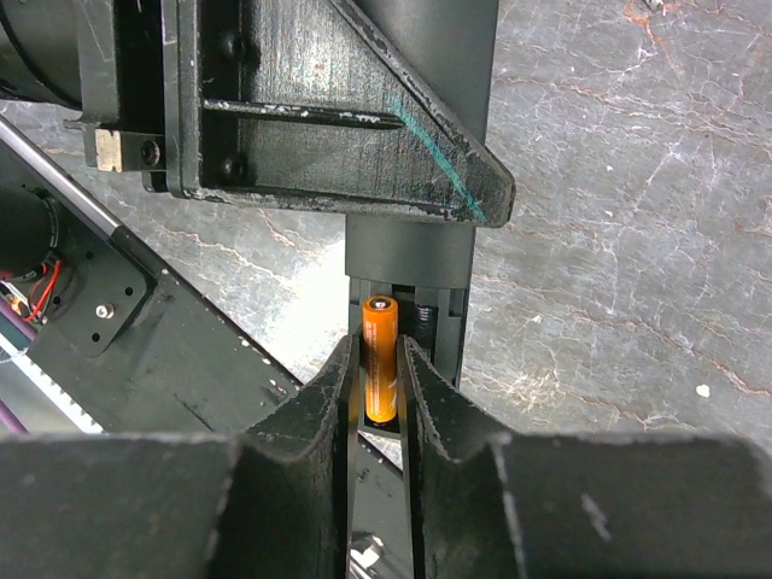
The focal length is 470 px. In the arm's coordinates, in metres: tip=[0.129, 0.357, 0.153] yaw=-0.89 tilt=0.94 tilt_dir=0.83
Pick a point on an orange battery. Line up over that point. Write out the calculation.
Orange battery: pixel (379, 310)
Going straight down, the gripper lands at: (376, 348)
Error right in the picture ≈ 0.004 m
Error up in the picture ≈ 0.012 m
Picture right, in the arm's axes = (cos(yaw), sin(yaw)) = (cos(-0.89), sin(-0.89)) = (0.629, -0.777)
Picture up, in the arm's axes = (-sin(yaw), cos(yaw)) = (0.777, 0.629)
Move = error right × picture right + error up × picture up = 0.004 × (0.629, -0.777) + 0.012 × (0.777, 0.629) = (0.012, 0.004) m
New position = tip + move = (0.129, 0.357) + (0.012, 0.004) = (0.141, 0.361) m
Distance to move = √(0.012² + 0.004²) = 0.013 m
Lined up already (within 0.02 m)? 0.013 < 0.02, so yes
